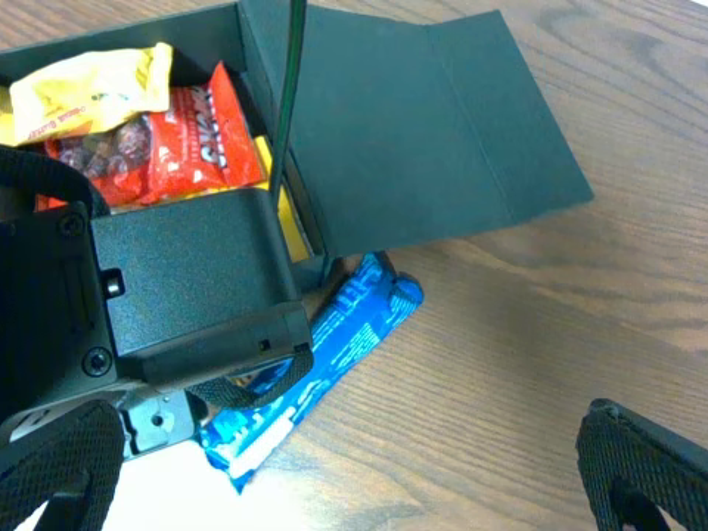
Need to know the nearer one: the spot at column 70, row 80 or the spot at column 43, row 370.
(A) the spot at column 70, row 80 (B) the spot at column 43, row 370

B

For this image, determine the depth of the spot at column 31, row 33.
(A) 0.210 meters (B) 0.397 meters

B

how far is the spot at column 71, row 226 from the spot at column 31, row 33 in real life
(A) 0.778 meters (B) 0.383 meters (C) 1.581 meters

B

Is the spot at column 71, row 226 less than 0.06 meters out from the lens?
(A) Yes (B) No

B

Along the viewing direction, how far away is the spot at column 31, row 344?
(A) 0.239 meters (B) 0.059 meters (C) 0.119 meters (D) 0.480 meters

C

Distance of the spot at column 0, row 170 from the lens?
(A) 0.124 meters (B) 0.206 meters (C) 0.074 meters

A

